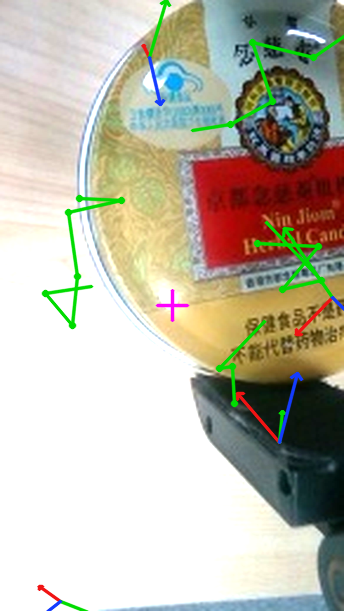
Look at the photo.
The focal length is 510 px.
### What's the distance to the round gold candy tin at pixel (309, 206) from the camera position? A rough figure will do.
8 cm.

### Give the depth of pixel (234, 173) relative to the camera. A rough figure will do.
8 cm.

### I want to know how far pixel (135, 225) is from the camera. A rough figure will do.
8 cm.

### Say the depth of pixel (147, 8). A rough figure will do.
20 cm.

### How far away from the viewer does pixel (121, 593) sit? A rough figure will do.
21 cm.

